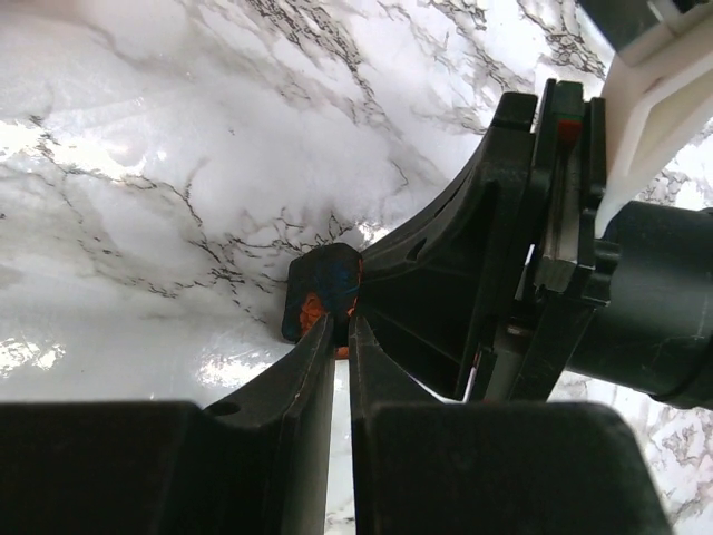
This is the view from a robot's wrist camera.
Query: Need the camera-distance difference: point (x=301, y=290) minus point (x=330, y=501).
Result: Estimated -2.4 inches.
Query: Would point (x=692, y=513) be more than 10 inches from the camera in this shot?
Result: Yes.
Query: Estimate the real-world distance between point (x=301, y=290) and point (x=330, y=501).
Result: approx 5.1 inches
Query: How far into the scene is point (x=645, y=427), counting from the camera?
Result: That's 15.7 inches.
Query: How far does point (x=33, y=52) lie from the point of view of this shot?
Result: The depth is 5.7 inches.
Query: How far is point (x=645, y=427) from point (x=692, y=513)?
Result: The distance is about 6.8 inches.
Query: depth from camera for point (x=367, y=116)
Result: I'd estimate 8.4 inches.
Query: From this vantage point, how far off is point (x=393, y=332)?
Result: Approximately 6.9 inches.
